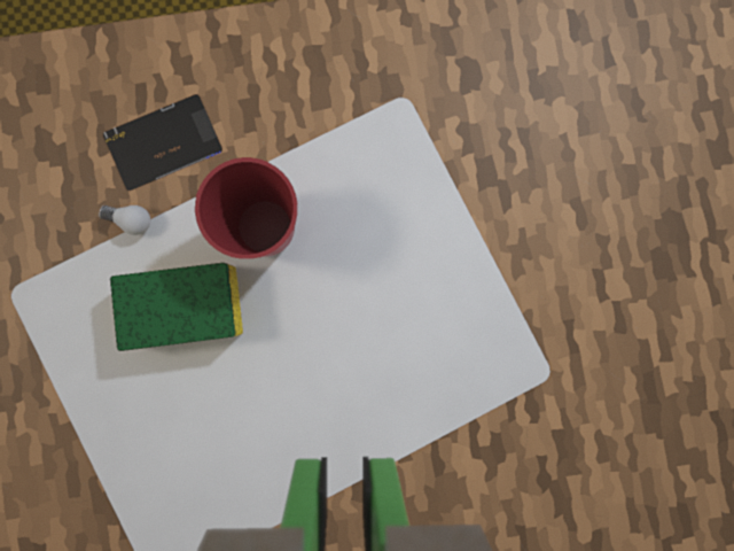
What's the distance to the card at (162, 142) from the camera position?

Approximately 0.469 meters.

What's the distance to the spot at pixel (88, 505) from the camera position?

Approximately 0.451 meters.

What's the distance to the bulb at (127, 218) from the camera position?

Approximately 0.441 meters.

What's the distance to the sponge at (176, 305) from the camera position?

Approximately 0.424 meters.

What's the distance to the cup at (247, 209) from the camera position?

Approximately 0.465 meters.

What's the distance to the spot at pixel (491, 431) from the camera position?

Approximately 0.467 meters.

